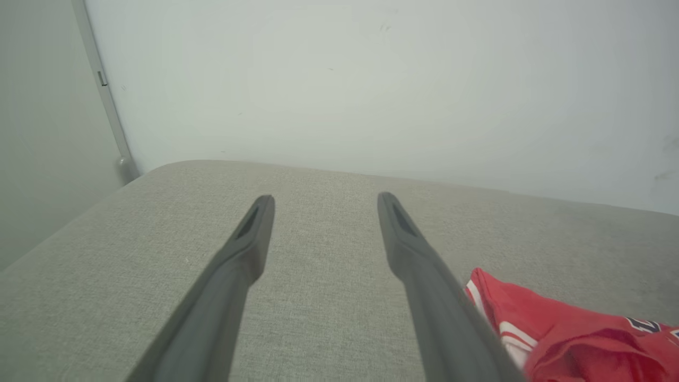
**What depth does the camera see the spot at (229, 103) at? Measure in millimetres. Answer in JSON.**
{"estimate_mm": 639}

**How distant is the spot at (50, 84) from the spot at (583, 281)? Measure in millimetres. Answer in JSON.**
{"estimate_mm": 969}

**Who is nearer to the camera, the spot at (583, 281) or the spot at (237, 90)? Answer in JSON.**
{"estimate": "spot at (583, 281)"}

**Do you think the spot at (60, 248) or the spot at (50, 84) is closer to the camera? Answer in JSON.**
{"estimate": "spot at (60, 248)"}

**what is distance between the spot at (60, 248) and the spot at (168, 111)
Measure in millimetres. Answer in JSON.**
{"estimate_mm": 483}

**Taking depth into account, what's the distance between the spot at (281, 153) and the spot at (229, 103)? Measure in millimetres. Answer in JSON.**
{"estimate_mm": 173}

**How far is the spot at (168, 111) from where the picture was taken? Measure in millimetres. Answer in JSON.**
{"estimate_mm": 669}

